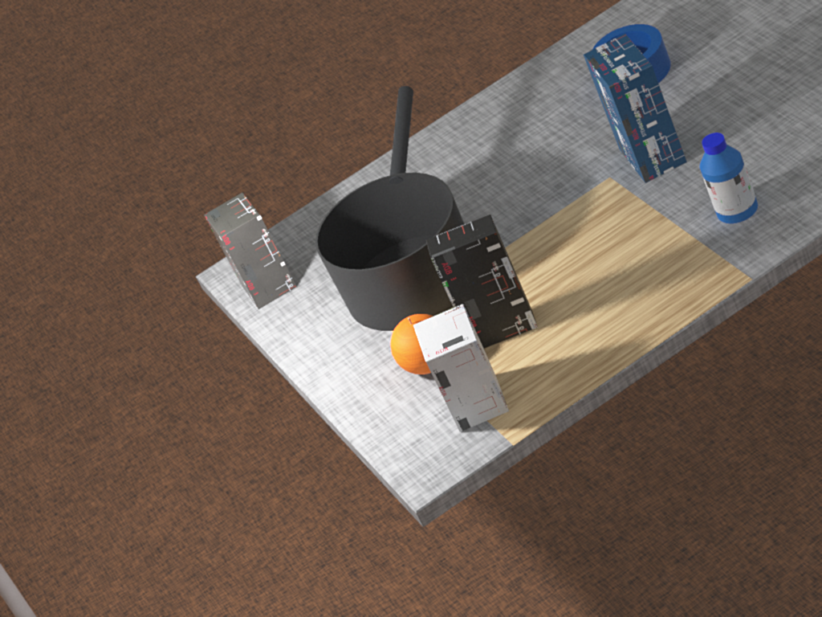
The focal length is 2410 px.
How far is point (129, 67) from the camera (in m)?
5.292
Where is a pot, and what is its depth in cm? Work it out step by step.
Position in the image: (388, 237)
Opposite edges: (315, 240), (449, 189)
Size in pixels = √((449 − 315)² + (240 − 189)²) = 143 px
True size ≈ 19.6 cm
Distance from the camera = focal length × true size / size in pixels = 2410 × 19.6 / 143 = 330.3 cm
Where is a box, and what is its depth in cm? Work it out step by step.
Position in the image: (250, 251)
Opposite edges: (225, 202), (276, 298)
Size in pixels = √((276 − 225)² + (298 − 202)²) = 109 px
True size ≈ 15.5 cm
Distance from the camera = focal length × true size / size in pixels = 2410 × 15.5 / 109 = 342.7 cm
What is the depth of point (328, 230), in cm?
334.2
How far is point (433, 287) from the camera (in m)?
3.247
